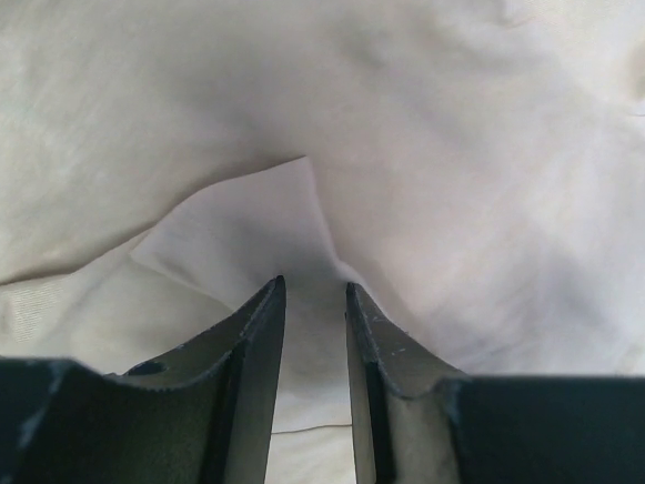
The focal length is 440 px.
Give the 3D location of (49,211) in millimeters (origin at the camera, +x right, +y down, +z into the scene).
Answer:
(-86, -10, 137)

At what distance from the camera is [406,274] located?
207 millimetres

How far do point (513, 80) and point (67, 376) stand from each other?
190 mm

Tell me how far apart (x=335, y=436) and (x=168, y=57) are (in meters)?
0.211

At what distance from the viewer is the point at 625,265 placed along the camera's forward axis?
27.7 cm

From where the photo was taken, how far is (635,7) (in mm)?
182

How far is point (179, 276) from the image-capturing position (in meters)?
0.183

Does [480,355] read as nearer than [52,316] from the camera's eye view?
No

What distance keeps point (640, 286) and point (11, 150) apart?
0.362 m

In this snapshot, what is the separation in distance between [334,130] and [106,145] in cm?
7.6

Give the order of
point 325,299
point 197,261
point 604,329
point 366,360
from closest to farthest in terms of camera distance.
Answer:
1. point 366,360
2. point 197,261
3. point 325,299
4. point 604,329

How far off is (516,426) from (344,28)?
14.1cm

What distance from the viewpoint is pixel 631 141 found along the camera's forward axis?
0.730 ft

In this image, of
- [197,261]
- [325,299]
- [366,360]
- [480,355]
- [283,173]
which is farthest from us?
[480,355]

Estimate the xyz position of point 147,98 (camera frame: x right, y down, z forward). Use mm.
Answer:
(-53, -44, 132)

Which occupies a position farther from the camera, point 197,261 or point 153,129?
point 197,261

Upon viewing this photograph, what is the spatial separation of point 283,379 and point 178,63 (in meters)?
0.165

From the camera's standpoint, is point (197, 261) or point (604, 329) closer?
point (197, 261)

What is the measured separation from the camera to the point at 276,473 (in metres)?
0.244

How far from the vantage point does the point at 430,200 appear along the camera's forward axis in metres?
0.191

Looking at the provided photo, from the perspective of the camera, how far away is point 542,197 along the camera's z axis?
0.217 m

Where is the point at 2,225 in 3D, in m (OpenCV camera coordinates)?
(-0.098, -0.005, 0.135)

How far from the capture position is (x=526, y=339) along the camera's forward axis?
27.4 cm
